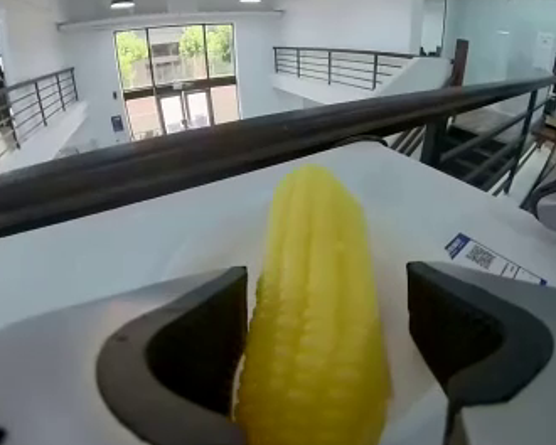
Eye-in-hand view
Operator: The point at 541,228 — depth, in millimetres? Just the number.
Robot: 142
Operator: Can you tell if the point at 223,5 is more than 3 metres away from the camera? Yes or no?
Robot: yes
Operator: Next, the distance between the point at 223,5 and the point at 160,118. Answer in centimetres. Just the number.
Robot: 329.0
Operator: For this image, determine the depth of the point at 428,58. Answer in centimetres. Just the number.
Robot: 243.9
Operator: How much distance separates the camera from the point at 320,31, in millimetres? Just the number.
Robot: 4527
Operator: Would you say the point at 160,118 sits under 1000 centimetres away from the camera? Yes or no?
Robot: yes
